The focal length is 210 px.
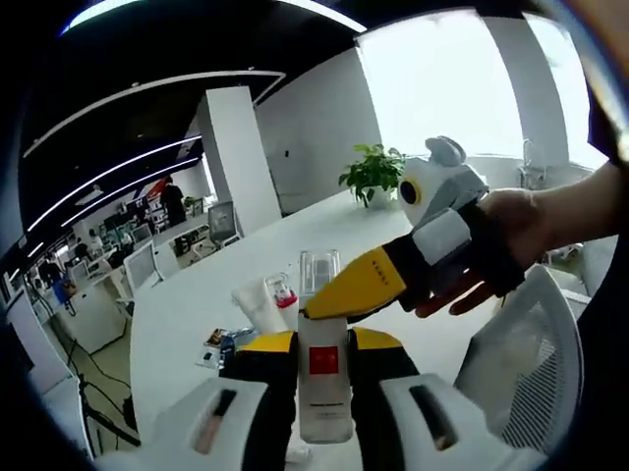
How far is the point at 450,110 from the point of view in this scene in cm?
161.1

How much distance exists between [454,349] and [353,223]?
0.757 m

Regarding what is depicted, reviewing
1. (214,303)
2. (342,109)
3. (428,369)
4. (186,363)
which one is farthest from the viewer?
(342,109)

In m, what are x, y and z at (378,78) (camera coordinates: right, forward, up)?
(0.759, 1.969, 1.965)

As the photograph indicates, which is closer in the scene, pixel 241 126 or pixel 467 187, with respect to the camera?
pixel 467 187

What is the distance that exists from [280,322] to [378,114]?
8.748ft

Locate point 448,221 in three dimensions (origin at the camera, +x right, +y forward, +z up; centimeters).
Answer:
(7.2, 9.9, 0.8)

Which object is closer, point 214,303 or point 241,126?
point 214,303

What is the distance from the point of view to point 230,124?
2.472 m

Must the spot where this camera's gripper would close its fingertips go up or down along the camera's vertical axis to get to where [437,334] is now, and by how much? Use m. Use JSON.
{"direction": "down", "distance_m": 0.139}

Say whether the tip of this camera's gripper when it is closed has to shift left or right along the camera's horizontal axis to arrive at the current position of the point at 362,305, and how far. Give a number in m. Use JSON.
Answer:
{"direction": "right", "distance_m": 0.024}

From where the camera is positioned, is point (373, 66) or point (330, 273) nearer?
point (330, 273)

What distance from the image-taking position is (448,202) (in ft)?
0.450

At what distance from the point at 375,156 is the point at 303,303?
105.9cm

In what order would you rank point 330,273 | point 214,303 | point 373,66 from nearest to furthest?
point 330,273, point 214,303, point 373,66

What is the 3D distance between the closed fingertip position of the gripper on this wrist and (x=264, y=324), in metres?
0.239

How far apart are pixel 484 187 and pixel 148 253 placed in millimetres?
2058

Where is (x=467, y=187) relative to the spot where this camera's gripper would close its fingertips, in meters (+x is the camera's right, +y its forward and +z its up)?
(0.120, 0.005, 0.088)

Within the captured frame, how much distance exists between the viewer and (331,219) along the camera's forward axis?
3.612 ft

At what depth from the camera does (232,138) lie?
2.542 meters

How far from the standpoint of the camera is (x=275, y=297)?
34.1 cm

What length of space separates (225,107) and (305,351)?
3.252m

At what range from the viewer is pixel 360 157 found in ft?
8.664

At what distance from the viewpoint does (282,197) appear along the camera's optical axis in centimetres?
409.4

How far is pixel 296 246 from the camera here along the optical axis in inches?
34.46

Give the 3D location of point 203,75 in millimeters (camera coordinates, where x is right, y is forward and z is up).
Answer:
(-1502, 1787, 2114)

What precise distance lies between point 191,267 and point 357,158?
2.443 m
